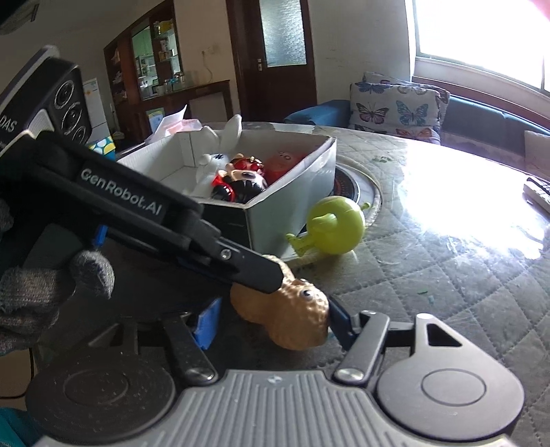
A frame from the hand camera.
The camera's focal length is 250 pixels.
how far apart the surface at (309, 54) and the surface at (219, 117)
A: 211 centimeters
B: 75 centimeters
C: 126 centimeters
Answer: C
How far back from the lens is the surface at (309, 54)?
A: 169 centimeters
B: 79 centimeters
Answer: A
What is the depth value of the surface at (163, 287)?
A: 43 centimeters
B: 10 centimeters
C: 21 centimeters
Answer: C
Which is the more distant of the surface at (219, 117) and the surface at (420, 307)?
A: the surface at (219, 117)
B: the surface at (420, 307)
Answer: A
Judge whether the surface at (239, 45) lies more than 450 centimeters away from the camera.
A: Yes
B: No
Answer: B
